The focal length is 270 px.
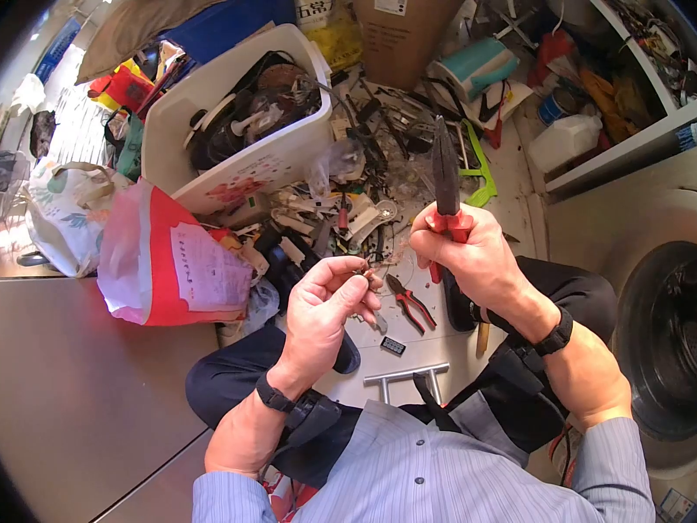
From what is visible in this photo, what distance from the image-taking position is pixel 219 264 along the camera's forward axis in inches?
22.28

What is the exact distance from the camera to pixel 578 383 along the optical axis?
19.1 cm

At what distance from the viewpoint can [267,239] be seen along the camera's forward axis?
0.75 meters

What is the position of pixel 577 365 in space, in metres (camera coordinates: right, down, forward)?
(0.247, 0.111, 0.194)

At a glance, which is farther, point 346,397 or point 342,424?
point 346,397

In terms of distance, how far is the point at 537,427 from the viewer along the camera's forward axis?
27.5 centimetres

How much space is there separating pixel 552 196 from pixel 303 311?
74.9 cm

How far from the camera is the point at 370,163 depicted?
72.4 cm

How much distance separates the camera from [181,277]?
1.443 ft

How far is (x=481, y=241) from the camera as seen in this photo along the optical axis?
21.4 cm

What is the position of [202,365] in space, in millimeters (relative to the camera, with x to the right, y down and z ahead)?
(-234, 162, 358)

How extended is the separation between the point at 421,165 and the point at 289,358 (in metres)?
0.64

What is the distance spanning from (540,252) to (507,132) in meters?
0.41

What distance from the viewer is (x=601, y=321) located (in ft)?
0.68

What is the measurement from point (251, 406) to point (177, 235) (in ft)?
1.27

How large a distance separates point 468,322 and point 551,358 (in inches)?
19.90

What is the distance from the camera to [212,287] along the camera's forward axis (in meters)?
0.53

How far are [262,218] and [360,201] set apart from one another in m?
0.31

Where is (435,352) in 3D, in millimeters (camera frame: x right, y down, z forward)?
(251, 264, 722)
